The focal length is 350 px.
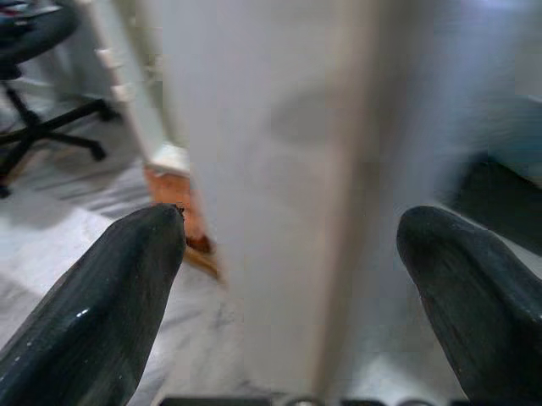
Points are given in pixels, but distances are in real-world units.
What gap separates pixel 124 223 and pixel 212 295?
0.867 meters

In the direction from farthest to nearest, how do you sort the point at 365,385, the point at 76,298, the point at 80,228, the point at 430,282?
the point at 80,228
the point at 365,385
the point at 430,282
the point at 76,298

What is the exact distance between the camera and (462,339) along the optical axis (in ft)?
0.240

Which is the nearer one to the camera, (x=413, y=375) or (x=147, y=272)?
(x=147, y=272)

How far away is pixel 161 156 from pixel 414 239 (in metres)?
0.905

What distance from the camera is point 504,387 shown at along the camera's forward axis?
2.45 inches

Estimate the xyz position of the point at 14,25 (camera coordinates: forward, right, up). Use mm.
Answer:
(949, -715, 498)

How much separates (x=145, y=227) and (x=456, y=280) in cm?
7.0

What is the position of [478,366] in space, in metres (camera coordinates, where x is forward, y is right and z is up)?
(0.068, 0.041, -0.032)

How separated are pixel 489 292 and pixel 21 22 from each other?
1.289 metres

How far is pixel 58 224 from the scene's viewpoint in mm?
1078

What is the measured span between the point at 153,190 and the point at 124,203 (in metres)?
0.192

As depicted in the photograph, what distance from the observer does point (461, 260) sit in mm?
72

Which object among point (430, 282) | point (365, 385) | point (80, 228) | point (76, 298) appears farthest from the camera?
point (80, 228)

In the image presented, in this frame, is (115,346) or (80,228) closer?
(115,346)

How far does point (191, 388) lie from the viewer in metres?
0.784

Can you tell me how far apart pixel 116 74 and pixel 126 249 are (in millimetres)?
799

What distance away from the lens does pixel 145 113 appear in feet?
2.763

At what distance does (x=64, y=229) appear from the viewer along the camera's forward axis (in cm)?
106.3

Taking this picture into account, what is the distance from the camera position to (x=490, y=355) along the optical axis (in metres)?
0.065

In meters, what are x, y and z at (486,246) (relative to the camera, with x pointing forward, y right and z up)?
(0.071, 0.044, -0.009)

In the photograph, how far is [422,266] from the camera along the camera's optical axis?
8.7 centimetres

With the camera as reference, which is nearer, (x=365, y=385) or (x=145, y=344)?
(x=145, y=344)
